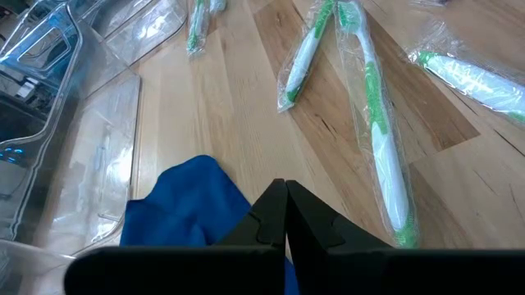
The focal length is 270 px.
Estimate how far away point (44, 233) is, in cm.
29.6
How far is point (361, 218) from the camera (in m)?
0.14
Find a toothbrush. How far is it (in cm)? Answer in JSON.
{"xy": [487, 87], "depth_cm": 13.4}
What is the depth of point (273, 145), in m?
0.19
